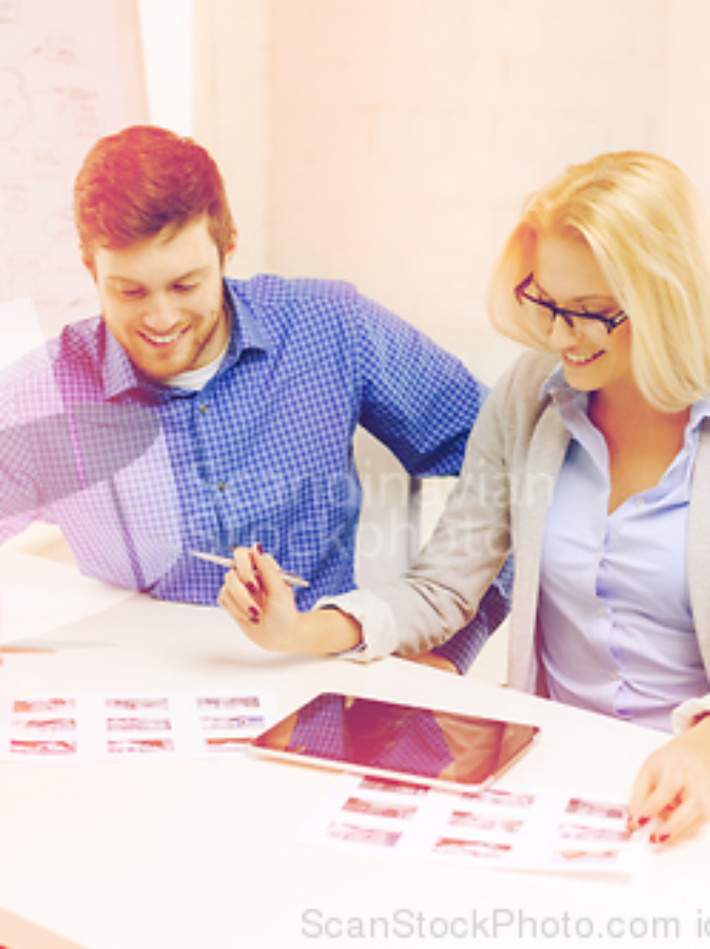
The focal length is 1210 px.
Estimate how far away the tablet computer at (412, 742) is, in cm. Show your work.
Opposite edges: (278, 721), (514, 762)
Real span ≈ 22.4 cm
Span in pixels = √((514 - 278)² + (762 - 721)²) = 240 px
Distance from the camera = focal length · real span / span in pixels = 1210 · 22.4 / 240 = 112.9 cm
